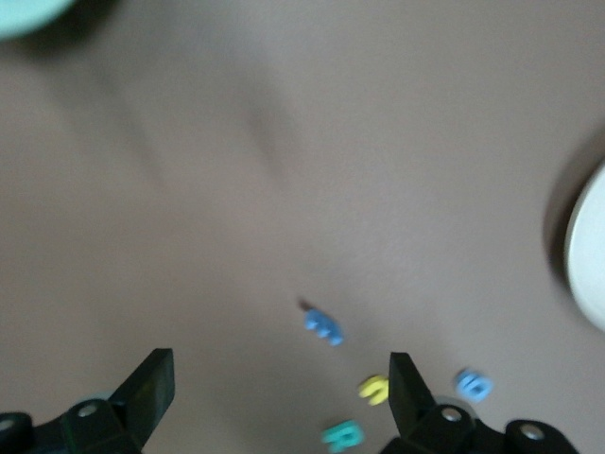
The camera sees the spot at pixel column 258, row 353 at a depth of 35 cm.
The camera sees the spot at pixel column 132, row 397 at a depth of 12 cm.
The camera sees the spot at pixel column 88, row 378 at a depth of 35 cm.
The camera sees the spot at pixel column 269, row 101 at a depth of 28 cm.
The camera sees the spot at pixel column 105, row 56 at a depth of 27 cm.
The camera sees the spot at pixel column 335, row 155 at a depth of 30 cm.
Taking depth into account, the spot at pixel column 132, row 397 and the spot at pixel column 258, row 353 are 24 cm apart.
